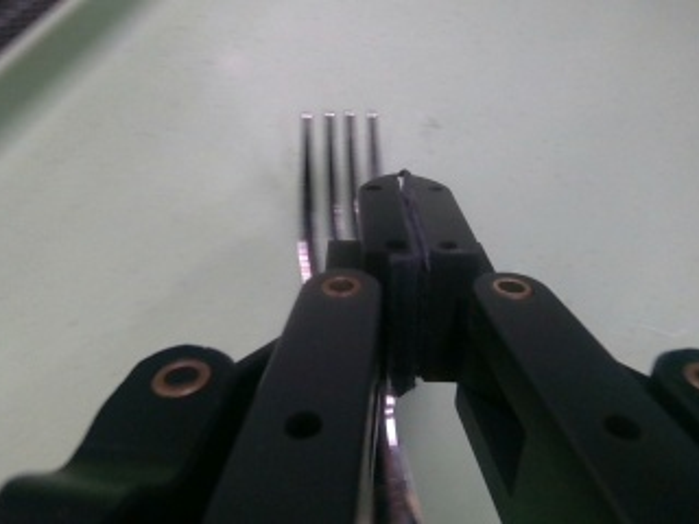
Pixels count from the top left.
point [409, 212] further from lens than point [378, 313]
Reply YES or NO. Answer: YES
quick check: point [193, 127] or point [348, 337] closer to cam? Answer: That's point [348, 337].
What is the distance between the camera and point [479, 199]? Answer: The depth is 13.7 centimetres.
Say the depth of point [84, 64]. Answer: About 12.3 centimetres from the camera.
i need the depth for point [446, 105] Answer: 14.2 centimetres from the camera.
